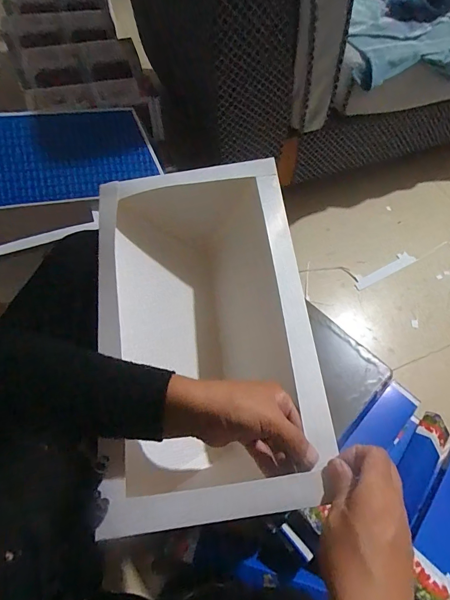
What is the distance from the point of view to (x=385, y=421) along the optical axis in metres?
0.65

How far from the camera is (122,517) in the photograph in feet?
1.17

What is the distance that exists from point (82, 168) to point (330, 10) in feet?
1.94

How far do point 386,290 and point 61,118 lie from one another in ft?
2.99

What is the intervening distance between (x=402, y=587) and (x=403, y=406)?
474mm

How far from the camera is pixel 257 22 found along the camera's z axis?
65.3cm

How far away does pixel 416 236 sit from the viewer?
1088 mm

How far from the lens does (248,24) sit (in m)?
0.65

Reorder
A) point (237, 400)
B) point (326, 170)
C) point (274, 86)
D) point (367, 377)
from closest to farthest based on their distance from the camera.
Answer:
point (237, 400), point (367, 377), point (274, 86), point (326, 170)

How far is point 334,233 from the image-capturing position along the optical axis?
1088 millimetres

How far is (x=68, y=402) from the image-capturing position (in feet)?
1.33

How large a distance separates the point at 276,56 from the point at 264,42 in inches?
1.68

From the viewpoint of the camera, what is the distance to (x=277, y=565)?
0.63m

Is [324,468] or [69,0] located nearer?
[324,468]

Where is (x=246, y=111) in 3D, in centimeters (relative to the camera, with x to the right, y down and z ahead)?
(5.2, -45.0, 81.2)

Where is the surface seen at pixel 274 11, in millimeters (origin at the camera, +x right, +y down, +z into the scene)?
(96, -562, 645)

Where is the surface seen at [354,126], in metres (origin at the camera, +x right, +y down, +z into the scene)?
(0.372, -0.499, 0.964)

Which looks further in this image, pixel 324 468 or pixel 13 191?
pixel 13 191

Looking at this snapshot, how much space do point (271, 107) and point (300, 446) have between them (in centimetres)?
78.8

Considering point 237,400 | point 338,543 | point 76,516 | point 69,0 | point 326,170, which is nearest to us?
point 338,543

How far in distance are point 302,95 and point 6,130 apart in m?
0.64

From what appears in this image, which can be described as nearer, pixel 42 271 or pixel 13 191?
pixel 42 271

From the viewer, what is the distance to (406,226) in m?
1.11
